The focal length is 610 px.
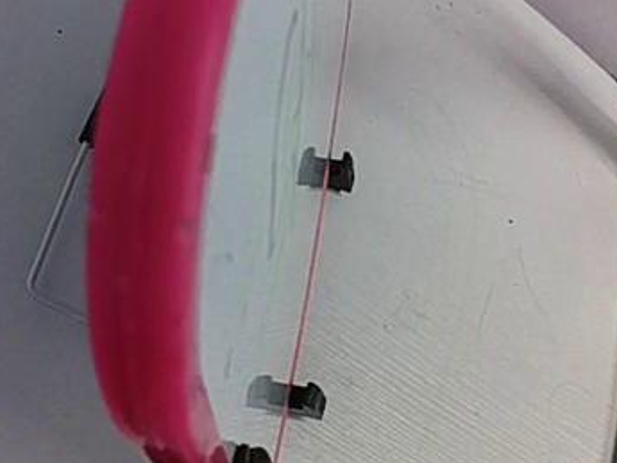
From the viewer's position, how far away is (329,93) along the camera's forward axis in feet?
1.491

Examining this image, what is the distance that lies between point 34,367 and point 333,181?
224 mm

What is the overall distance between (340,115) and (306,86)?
3.3 cm

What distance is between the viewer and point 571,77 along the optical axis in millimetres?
662

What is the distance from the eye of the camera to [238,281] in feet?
1.138

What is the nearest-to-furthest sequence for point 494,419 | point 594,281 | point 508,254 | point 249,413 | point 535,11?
point 249,413 < point 494,419 < point 508,254 < point 594,281 < point 535,11

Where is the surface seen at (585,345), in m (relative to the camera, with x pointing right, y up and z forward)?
(0.233, -0.099, 0.472)

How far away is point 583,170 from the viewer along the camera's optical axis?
58.2cm

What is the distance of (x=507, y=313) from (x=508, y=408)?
2.86 inches

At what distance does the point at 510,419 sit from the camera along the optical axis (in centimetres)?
40.4

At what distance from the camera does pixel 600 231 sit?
551 mm

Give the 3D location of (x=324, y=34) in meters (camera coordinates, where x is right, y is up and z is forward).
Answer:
(0.015, 0.161, 0.483)

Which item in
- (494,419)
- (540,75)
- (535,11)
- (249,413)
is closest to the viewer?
(249,413)

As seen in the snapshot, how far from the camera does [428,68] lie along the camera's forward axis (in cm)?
53.1

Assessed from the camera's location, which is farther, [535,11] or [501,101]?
[535,11]

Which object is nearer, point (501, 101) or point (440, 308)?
point (440, 308)

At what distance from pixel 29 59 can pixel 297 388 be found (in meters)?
0.258

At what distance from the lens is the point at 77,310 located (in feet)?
0.979

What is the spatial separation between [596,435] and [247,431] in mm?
296

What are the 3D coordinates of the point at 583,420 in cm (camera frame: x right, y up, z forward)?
(21.9, -15.2, 43.7)

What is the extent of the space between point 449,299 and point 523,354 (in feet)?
0.255

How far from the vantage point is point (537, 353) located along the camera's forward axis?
17.42 inches

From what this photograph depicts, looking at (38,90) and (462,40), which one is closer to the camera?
(38,90)
